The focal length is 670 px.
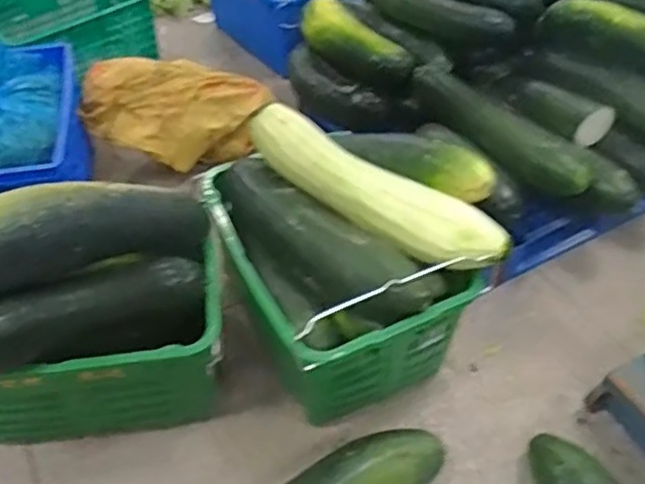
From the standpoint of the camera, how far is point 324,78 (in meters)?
2.38

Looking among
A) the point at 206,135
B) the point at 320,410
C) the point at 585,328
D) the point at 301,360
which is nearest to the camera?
the point at 301,360

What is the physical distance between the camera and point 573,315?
6.409 ft

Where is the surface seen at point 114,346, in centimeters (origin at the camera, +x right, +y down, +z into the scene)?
(-46.4, 23.2, 145.7)

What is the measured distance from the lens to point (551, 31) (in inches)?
91.15

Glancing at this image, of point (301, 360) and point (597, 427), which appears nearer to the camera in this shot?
point (301, 360)

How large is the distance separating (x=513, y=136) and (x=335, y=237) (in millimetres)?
724

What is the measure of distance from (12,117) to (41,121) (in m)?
0.08

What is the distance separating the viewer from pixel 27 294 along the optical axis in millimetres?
1360

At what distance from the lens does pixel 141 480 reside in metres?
1.54

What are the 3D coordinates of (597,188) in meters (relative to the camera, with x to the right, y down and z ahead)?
(0.735, -0.144, 1.839)

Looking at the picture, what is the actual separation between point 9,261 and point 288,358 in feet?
1.93

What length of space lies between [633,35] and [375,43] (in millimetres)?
773

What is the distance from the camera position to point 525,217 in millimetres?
1869

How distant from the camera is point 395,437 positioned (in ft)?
4.89

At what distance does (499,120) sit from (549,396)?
2.602 feet

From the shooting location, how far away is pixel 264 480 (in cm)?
153.1

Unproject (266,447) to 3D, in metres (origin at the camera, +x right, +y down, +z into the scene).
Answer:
(-0.134, 0.490, 1.585)

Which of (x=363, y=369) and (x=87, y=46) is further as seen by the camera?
(x=87, y=46)

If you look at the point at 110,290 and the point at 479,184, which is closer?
the point at 110,290

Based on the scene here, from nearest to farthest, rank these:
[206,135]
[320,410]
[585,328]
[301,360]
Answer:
1. [301,360]
2. [320,410]
3. [585,328]
4. [206,135]

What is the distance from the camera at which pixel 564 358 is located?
183.3 cm

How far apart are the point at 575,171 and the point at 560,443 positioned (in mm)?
704
